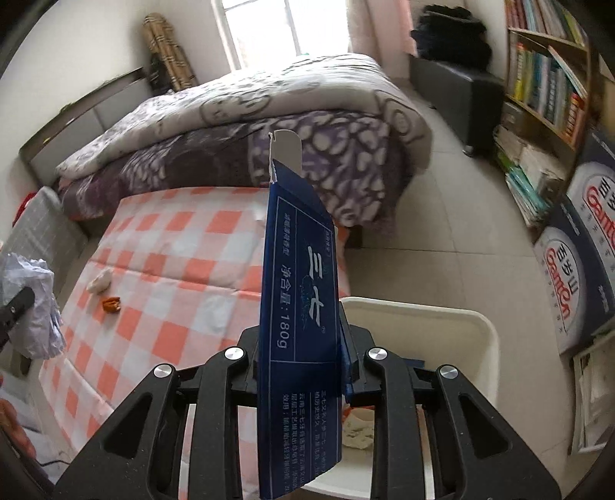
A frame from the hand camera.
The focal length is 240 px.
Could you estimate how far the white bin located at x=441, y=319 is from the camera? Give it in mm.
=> about 238 millimeters
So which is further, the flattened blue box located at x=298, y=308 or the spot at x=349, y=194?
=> the spot at x=349, y=194
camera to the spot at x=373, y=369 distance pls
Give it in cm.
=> about 7.1 centimeters
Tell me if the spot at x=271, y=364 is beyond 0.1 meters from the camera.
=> no
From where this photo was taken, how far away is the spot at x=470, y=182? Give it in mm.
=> about 749 millimeters
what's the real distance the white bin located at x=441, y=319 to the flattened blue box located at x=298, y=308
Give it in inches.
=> about 9.1 inches
